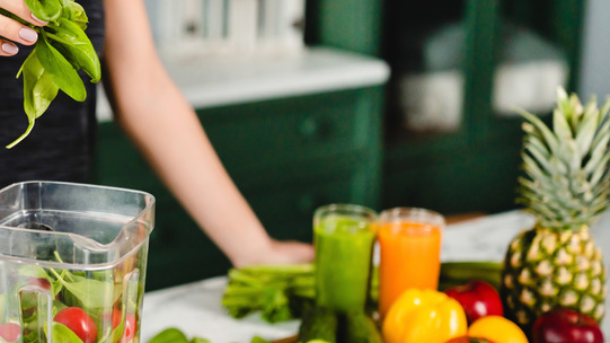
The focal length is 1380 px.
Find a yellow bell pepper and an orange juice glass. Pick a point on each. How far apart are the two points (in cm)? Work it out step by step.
Yellow bell pepper: pixel (422, 325), depth ≈ 145.5 cm
Orange juice glass: pixel (407, 252), depth ≈ 155.1 cm
Gap across the image ≈ 7.7 cm
Depth gap = 155.1 − 145.5 = 9.6 cm
Straight-line distance = √(gap across the image² + depth gap²) = √(7.7² + 9.6²) = 12.3 cm
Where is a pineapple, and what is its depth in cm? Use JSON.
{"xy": [559, 214], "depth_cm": 150.7}
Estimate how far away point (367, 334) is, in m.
1.443
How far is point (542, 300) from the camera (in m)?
1.508
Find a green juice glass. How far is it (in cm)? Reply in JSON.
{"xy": [343, 255], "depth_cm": 155.9}
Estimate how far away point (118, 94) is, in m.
1.680
